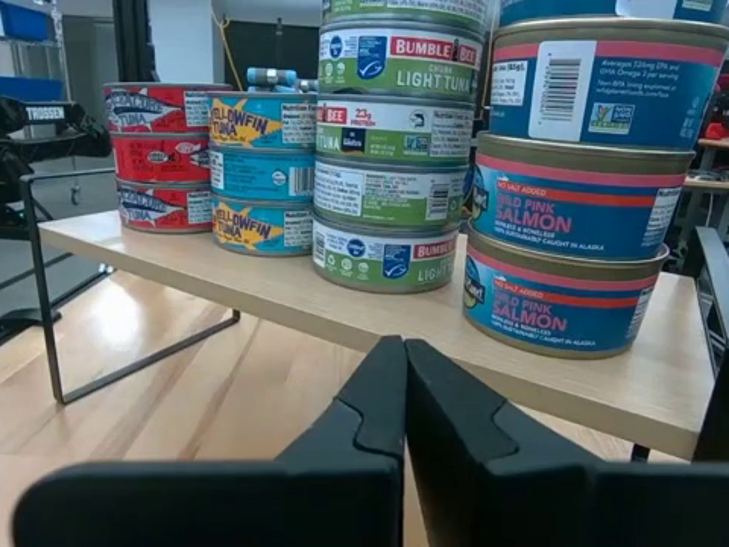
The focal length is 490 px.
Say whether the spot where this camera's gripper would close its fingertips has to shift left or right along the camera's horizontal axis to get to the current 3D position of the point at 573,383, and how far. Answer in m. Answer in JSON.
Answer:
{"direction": "right", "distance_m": 0.069}

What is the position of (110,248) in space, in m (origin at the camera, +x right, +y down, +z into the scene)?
(-0.156, -0.015, 0.297)

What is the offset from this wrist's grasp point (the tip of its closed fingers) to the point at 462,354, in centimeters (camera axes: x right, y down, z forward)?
(3.0, 1.4, 9.0)

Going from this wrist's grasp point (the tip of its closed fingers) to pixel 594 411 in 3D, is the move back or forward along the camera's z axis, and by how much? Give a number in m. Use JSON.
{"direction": "forward", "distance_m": 0.065}

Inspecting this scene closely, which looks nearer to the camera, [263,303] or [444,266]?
[263,303]

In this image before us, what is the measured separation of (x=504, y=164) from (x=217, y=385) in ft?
1.082

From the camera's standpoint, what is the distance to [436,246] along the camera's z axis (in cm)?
25.7

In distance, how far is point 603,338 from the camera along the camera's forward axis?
0.199 m

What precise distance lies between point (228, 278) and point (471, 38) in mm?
171

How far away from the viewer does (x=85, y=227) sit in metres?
0.339

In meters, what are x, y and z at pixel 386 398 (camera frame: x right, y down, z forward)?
(0.003, 0.019, 0.075)

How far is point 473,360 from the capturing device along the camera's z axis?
0.196 metres

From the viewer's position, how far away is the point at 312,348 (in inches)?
19.77

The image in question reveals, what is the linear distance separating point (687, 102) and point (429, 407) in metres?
0.156

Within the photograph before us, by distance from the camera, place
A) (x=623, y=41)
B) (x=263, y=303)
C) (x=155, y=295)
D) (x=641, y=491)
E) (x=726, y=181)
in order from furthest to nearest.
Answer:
1. (x=726, y=181)
2. (x=155, y=295)
3. (x=263, y=303)
4. (x=623, y=41)
5. (x=641, y=491)

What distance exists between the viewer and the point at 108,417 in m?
0.375

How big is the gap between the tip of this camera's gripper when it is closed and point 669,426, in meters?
0.111

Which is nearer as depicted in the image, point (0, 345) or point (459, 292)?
point (459, 292)

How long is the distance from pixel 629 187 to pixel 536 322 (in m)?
0.062

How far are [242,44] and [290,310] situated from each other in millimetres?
4712

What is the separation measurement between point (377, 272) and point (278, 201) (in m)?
0.081

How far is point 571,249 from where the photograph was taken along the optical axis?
0.185 meters

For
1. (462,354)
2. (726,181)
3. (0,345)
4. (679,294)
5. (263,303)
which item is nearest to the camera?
(462,354)

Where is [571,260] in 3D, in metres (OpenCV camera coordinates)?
(0.079, -0.005, 0.186)

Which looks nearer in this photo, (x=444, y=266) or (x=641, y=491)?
(x=641, y=491)

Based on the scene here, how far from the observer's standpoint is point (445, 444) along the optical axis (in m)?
0.073

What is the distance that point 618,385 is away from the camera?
18.5 cm
